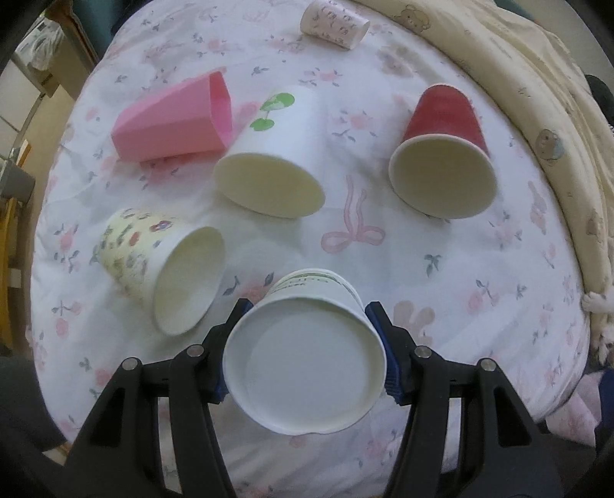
Relative to the camera, the flowered bed sheet near [460, 249] sits at a depth of 18.1 cm.
Pixel [504, 290] lies at roughly 17.4 cm from the camera.
The Euclidean distance from pixel [307, 104] to the flowered bed sheet near [460, 249] measures 17.4 cm.
Of the two, pixel [175, 284] and pixel [342, 190], the one nearest the camera is pixel [175, 284].
The Euclidean distance from pixel [504, 290] to pixel [435, 286] measures 9.3 cm.
Pixel [329, 45] is at a depth of 22.4 cm.
Comparing how far pixel [167, 219] and pixel [307, 104] are from the camera, the nearer is pixel [167, 219].
In the real scene, pixel [329, 45] and pixel [167, 219] are separated by 29.0 cm, point to point.
